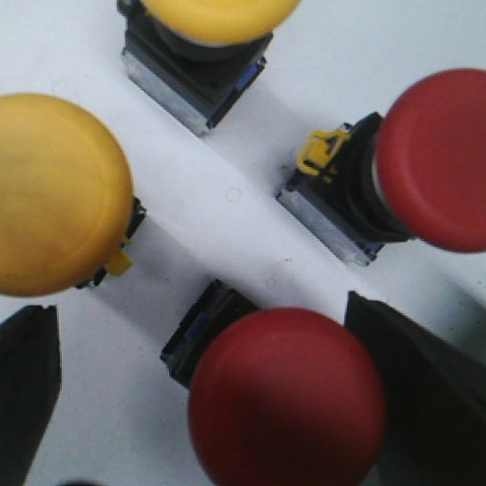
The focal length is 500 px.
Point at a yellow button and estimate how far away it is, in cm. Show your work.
Location: (27, 194)
Endpoints: (27, 94), (27, 295)
Span in the image = 295 − 94 = 201 px
True span ≈ 3.8 cm
Depth = focal length × true span / span in the image = 500 × 3.8 / 201 = 9.5 cm
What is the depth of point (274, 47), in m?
0.18
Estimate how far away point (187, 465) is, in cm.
16.4
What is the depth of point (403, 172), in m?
0.10
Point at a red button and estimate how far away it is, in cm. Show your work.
Location: (286, 405)
Endpoints: (189, 397), (383, 397)
Span in the image = 383 − 189 = 194 px
True span ≈ 3.7 cm
Depth = focal length × true span / span in the image = 500 × 3.7 / 194 = 9.5 cm
